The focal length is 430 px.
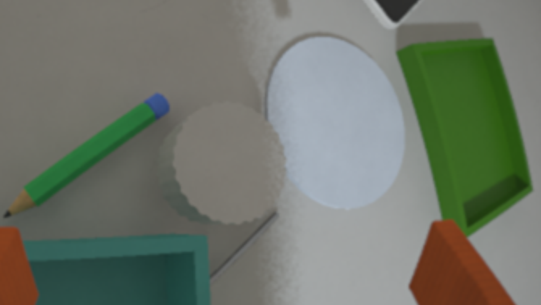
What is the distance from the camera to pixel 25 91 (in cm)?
16.6

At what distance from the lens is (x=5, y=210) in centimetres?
15.4

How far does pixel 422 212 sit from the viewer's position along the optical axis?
0.886ft

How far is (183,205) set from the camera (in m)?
0.174

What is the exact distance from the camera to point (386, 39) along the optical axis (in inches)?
11.02

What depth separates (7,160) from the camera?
15.8 centimetres

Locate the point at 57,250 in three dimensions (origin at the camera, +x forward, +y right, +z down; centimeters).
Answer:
(12.3, -6.8, 3.2)

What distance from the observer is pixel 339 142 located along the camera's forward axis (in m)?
0.239

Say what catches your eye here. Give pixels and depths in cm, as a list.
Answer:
- pencil [89, 154]: 16.7 cm
- coaster [335, 121]: 23.9 cm

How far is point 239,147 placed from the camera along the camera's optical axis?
180mm
